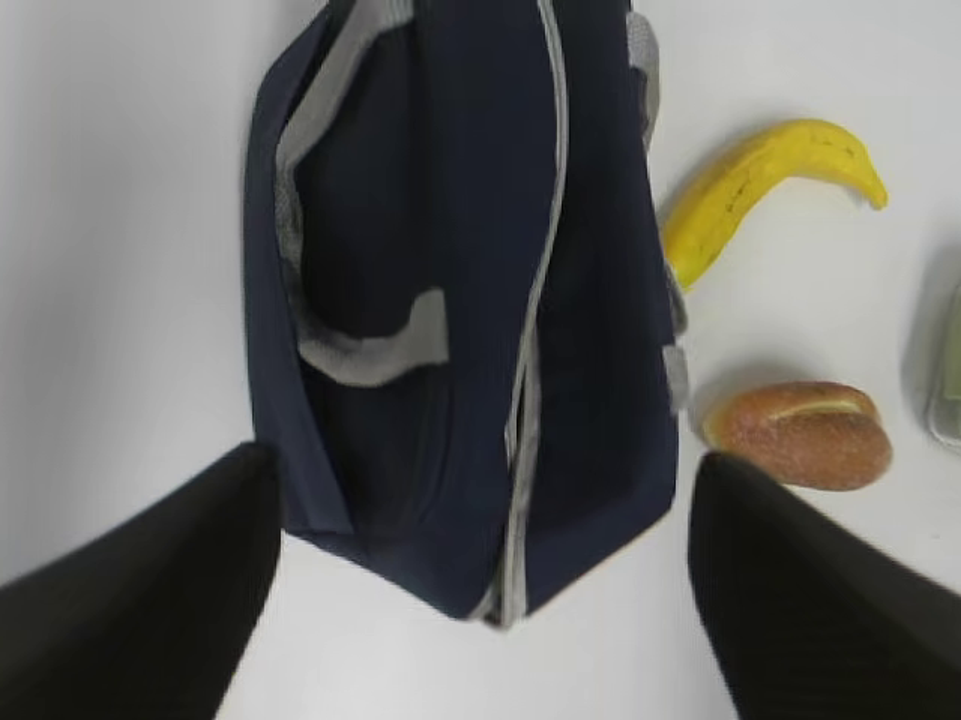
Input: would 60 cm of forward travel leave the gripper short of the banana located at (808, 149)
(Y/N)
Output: N.
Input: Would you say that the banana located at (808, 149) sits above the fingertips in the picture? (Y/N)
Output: Y.
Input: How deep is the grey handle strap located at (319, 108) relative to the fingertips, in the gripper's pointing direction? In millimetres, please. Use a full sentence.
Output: The gripper's remaining advance to be level with the grey handle strap located at (319, 108) is 187 mm.
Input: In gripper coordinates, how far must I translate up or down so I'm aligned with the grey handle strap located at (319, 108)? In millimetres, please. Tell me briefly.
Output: Shift 52 mm up.
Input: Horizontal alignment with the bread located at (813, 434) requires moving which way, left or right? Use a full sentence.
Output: To line up with the bread located at (813, 434), the gripper must shift right.
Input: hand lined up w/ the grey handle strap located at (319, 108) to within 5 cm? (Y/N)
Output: N.
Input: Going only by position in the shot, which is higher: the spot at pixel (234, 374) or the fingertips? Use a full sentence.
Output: In the shot, the spot at pixel (234, 374) appears higher than the fingertips.
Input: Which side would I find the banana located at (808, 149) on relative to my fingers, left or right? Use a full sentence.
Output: For alignment with the banana located at (808, 149), the direction of travel is right.
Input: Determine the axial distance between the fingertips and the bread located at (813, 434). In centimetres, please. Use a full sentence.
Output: Along the tool axis, the bread located at (813, 434) sits beyond the tool tip by 28.4 cm.
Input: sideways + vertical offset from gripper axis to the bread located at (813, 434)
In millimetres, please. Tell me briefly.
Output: It's 190 mm right and 137 mm down.
